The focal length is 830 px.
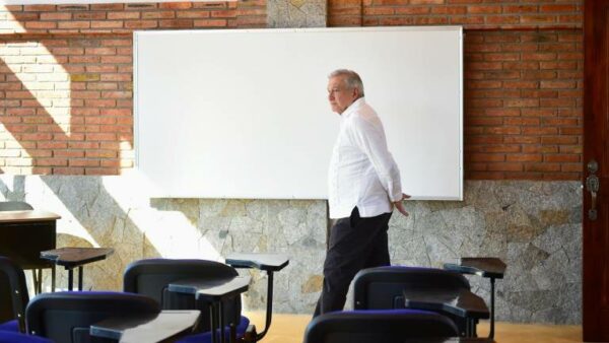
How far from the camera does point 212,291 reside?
3135mm

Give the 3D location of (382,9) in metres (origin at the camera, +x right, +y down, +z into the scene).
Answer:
(0.63, -1.32, 6.75)

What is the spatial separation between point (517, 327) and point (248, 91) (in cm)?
285

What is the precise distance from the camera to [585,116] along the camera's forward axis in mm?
6133

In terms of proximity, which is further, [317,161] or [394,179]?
[317,161]

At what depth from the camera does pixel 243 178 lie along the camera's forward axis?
6.80 metres

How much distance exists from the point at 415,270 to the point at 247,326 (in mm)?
1018

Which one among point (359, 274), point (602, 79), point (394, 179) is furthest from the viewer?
point (602, 79)

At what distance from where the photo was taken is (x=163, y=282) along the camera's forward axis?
140 inches

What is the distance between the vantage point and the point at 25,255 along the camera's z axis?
543 cm

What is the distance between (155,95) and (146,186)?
756mm

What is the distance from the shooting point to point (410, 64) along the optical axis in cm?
659

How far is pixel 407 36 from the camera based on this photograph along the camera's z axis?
21.6ft

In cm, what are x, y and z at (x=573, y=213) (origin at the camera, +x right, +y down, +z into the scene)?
(215, 34, 662)

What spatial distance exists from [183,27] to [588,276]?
12.4ft

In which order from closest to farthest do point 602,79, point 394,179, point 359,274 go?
point 359,274 → point 394,179 → point 602,79

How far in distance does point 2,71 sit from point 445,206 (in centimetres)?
398

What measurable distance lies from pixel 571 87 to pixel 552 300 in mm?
1706

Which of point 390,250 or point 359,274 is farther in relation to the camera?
point 390,250

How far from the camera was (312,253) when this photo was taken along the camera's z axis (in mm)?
6832

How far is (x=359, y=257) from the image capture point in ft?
15.5

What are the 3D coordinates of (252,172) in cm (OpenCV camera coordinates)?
(-43, 0, 678)

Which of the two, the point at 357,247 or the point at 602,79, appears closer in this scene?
the point at 357,247
